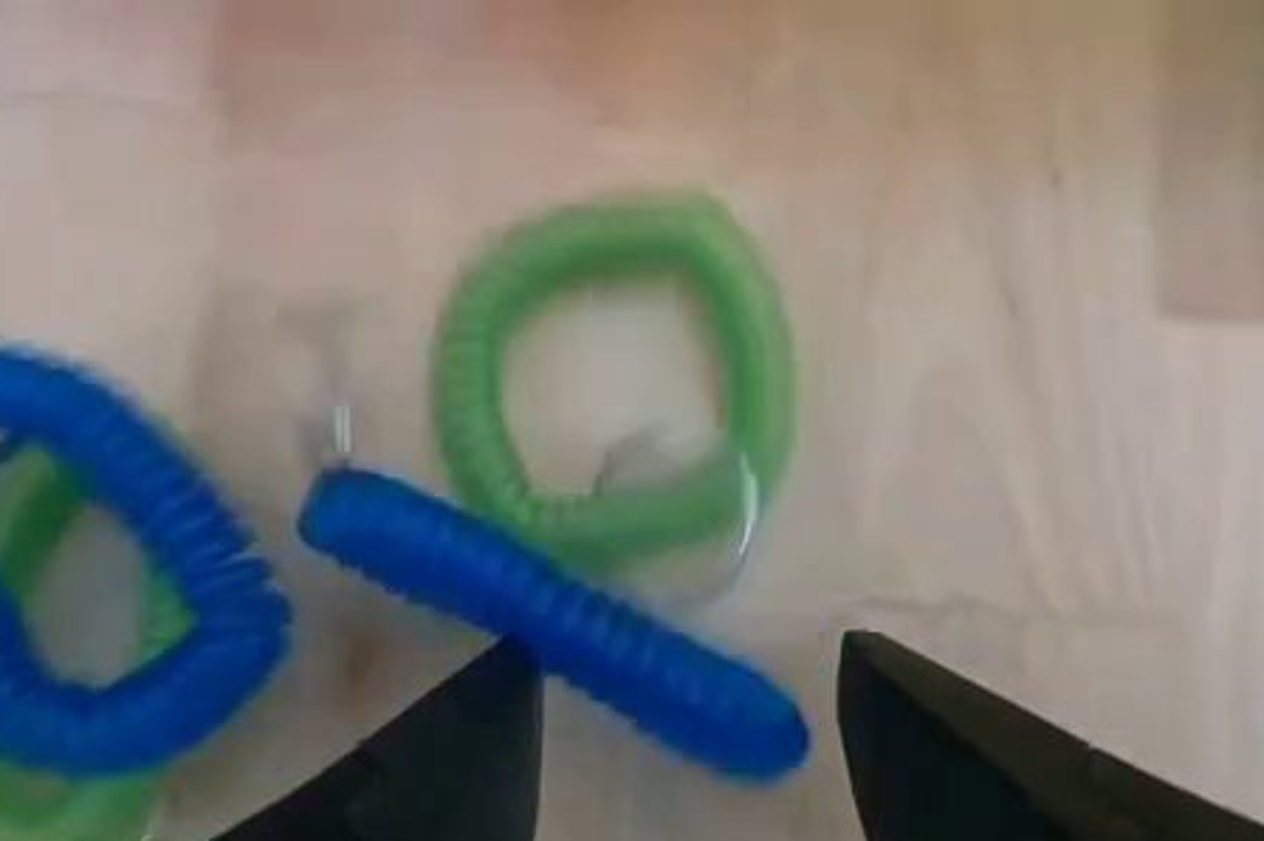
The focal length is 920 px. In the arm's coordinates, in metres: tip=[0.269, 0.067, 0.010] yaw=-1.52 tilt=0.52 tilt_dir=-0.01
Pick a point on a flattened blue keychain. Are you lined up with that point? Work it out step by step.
Flattened blue keychain: at (548, 627)
Going straight down, the gripper lands at: (689, 671)
Gap right in the picture ≈ -0.017 m
Gap up in the picture ≈ 0.005 m
Picture right, in the arm's axes = (cos(yaw), sin(yaw)) = (cos(-1.52), sin(-1.52)) = (0.051, -0.999)
Picture up, in the arm's axes = (-sin(yaw), cos(yaw)) = (0.999, 0.051)
Move = gap right · picture right + gap up · picture up = -0.017 · (0.051, -0.999) + 0.005 · (0.999, 0.051) = (0.004, 0.017) m
Goal = tip + move = (0.269, 0.067) + (0.004, 0.017) = (0.273, 0.084) m
Distance to move = √(0.004² + 0.017²) = 0.017 m
Lined up (within 0.02 m)? 0.017 < 0.02, so yes
